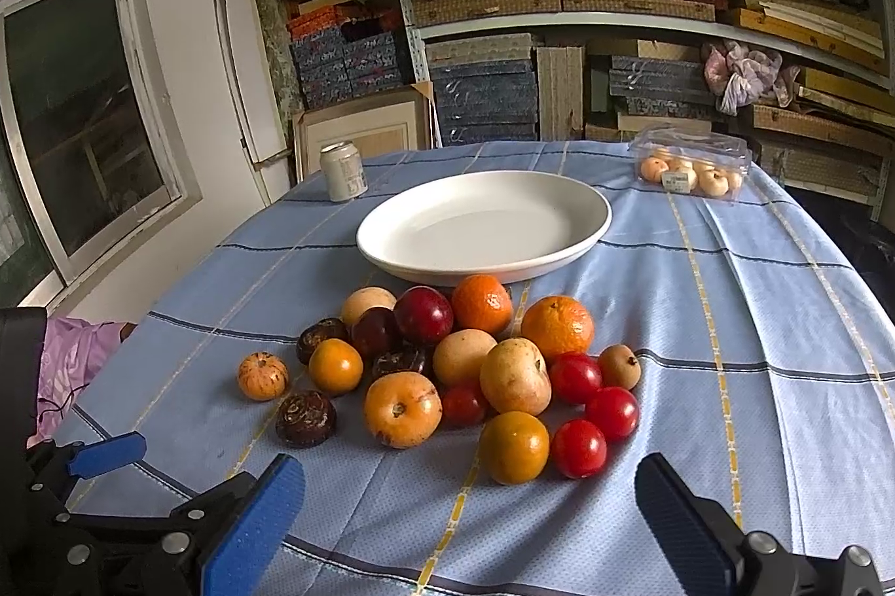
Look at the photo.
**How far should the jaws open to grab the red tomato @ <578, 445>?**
2.9 cm.

